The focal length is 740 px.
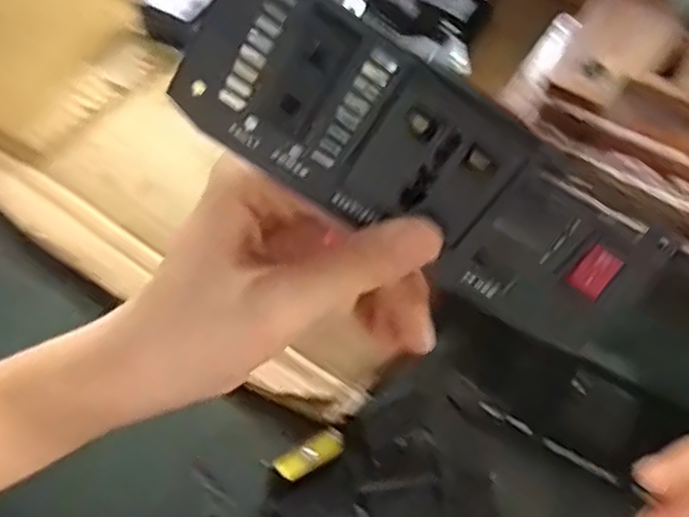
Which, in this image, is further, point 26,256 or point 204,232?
point 26,256

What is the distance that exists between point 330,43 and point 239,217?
61mm

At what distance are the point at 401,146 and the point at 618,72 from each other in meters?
0.177

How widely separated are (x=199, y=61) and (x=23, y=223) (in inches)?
10.03

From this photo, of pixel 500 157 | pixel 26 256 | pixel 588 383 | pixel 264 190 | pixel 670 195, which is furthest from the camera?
pixel 26 256

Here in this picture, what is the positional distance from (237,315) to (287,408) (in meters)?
0.151

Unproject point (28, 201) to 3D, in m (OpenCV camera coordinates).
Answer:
(-0.173, -0.031, 0.430)

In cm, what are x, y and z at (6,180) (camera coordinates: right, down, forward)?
(-18.4, -4.3, 42.9)

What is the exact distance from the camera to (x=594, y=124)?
324 millimetres

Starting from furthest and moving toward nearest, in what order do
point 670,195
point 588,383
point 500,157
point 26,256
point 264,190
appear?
point 26,256 > point 588,383 > point 670,195 > point 264,190 > point 500,157

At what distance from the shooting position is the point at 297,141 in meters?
0.216

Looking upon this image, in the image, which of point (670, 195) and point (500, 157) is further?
point (670, 195)

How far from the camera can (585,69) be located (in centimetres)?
33.1

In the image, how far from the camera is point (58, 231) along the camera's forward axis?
0.433 m

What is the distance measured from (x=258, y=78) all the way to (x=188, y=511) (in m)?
0.216

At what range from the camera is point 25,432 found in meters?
0.254

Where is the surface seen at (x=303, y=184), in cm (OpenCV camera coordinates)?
(-1.2, -2.2, 22.5)

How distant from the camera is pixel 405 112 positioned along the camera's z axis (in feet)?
0.654

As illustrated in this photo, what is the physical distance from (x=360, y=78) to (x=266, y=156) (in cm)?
3.9

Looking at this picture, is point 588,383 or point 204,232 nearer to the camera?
point 204,232

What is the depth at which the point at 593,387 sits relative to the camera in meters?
0.369

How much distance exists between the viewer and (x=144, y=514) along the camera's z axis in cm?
33.7

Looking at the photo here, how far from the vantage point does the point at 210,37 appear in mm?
208
